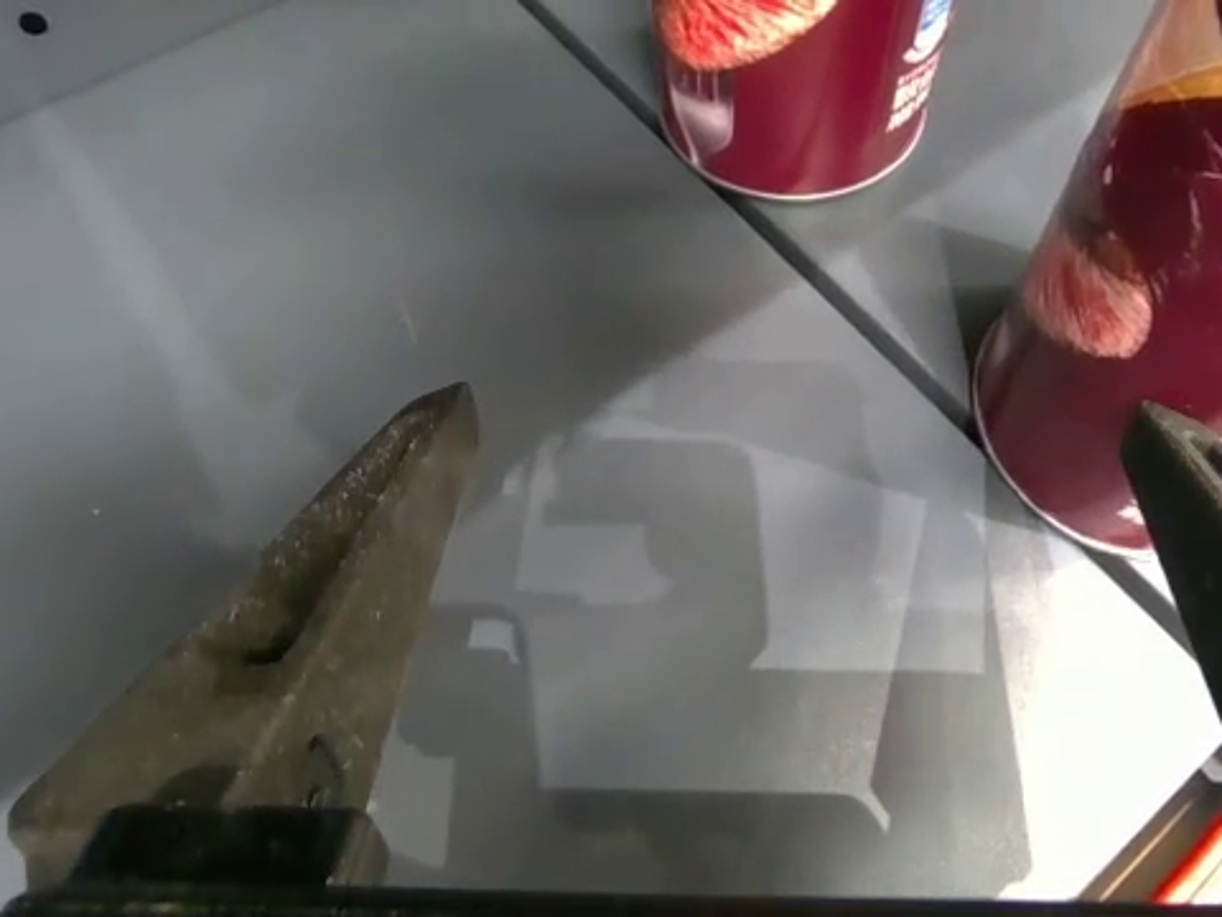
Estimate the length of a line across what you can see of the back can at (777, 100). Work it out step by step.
Physical size ≈ 6.1 cm
Edges: (663, 100), (927, 100)
Apparent size = 927 - 663 = 264 px
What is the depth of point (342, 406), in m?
0.176
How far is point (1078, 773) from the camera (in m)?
0.145
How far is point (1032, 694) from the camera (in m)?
0.151
